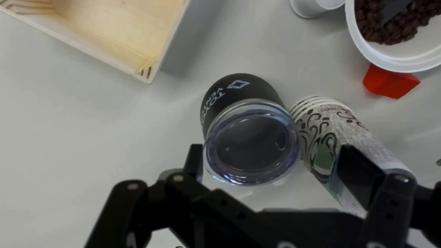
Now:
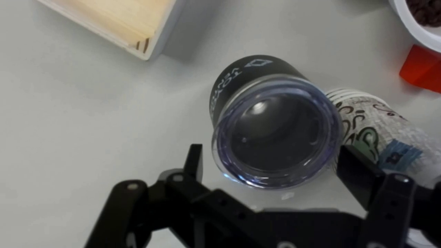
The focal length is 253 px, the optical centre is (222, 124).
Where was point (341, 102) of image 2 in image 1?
[312, 109]
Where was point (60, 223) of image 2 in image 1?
[75, 215]
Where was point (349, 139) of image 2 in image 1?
[316, 142]
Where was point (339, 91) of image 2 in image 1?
[312, 98]
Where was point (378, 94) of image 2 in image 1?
[343, 101]
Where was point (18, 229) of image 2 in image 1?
[38, 221]
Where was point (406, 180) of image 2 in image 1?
on the gripper
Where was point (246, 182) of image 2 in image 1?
[231, 180]
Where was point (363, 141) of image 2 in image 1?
[326, 144]
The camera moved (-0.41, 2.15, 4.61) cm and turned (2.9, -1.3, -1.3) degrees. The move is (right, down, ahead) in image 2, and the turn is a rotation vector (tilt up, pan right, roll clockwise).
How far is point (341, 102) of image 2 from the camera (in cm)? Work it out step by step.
Same point in image 1: (312, 109)
Lens distortion: small
With the camera's turn undone = (312, 109) rotated by (-2.9, 1.3, 1.3) degrees = (319, 124)
Shift in x = 319 - 341 = -22 px
Pixels from centre = 319 - 222 = 97 px
Depth = (focal length * move right - pixels from centre * move ahead) / shift = (253 * (-0.41) - 97 * 4.61) / (-22) = (-103.73 - 447.17) / (-22) = -550.9 / (-22) = 25.0 cm
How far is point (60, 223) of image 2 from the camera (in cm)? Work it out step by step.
Same point in image 1: (75, 215)
Lens distortion: small
With the camera's turn undone = (75, 215) rotated by (-2.9, 1.3, 1.3) degrees = (78, 225)
Shift in x = 78 - 60 = 18 px
Pixels from centre = 78 - 222 = -144 px
Depth = (focal length * move right - pixels from centre * move ahead) / shift = (253 * (-0.41) - (-144) * 4.61) / 18 = (-103.73 - (-663.84)) / 18 = 560.11 / 18 = 31.1 cm
